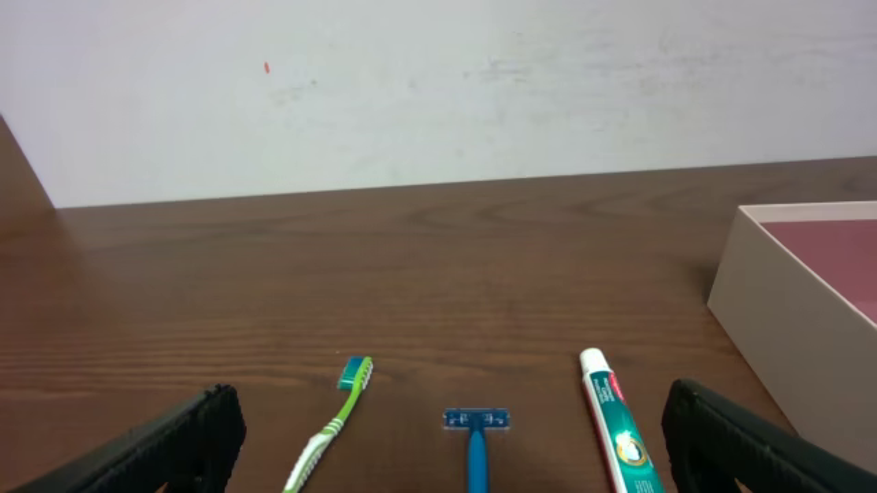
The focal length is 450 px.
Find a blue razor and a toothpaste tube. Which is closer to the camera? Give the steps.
Blue razor: at (476, 419), depth ~ 27.9 cm
Toothpaste tube: at (632, 470), depth ~ 23.3 cm
Comparison: 23.3 < 27.9
Closer to the camera: toothpaste tube
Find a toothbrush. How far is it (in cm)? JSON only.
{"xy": [358, 370], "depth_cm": 32.0}
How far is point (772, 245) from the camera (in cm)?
27.8
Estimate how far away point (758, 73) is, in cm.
54.0
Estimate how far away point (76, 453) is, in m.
0.28
